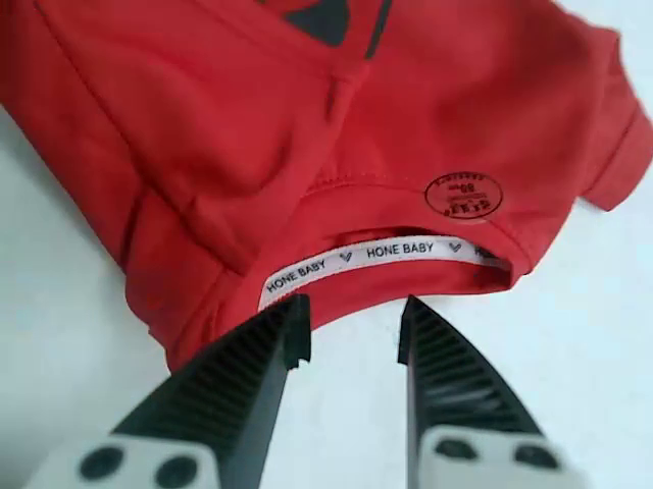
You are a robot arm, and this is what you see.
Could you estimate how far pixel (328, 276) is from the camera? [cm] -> 18.4 centimeters.
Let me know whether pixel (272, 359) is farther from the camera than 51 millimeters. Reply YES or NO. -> YES.
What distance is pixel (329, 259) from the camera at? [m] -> 0.183 meters.
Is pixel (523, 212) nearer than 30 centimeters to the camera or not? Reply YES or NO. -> YES.
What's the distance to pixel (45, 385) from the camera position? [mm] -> 171 millimeters.
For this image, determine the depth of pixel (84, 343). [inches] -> 6.8 inches.
